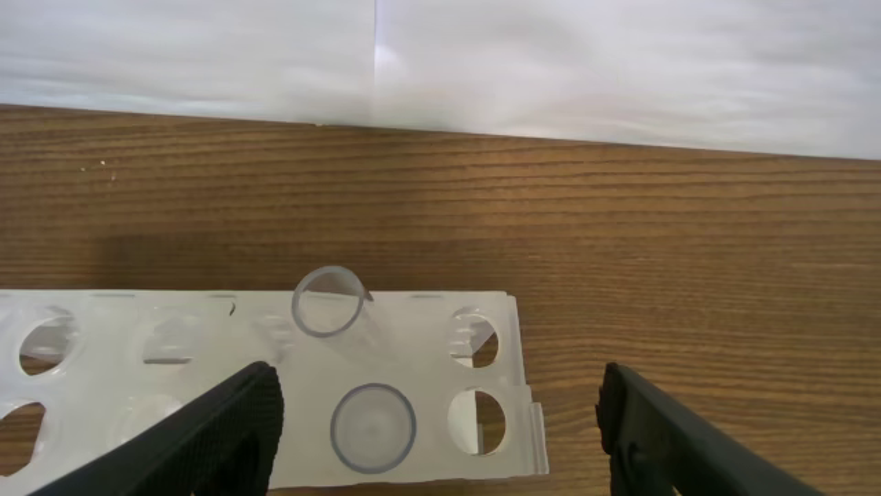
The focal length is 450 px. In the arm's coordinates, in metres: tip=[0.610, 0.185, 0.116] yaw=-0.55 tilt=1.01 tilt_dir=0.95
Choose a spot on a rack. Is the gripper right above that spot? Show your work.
Rack: at (412, 361)
Going straight down, the gripper lands at: (424, 417)
Offset right in the picture ≈ -0.005 m
Offset up in the picture ≈ 0.016 m
Picture right, in the arm's axes = (cos(yaw), sin(yaw)) = (cos(-0.55), sin(-0.55)) = (0.853, -0.523)
Picture up, in the arm's axes = (-sin(yaw), cos(yaw)) = (0.523, 0.853)
Move = offset right · picture right + offset up · picture up = -0.005 · (0.853, -0.523) + 0.016 · (0.523, 0.853) = (0.004, 0.016) m
Goal = tip + move = (0.610, 0.185) + (0.004, 0.016) = (0.614, 0.201) m
Distance to move = √(0.004² + 0.016²) = 0.016 m
Lined up (within 0.02 m)? 0.016 < 0.02, so yes
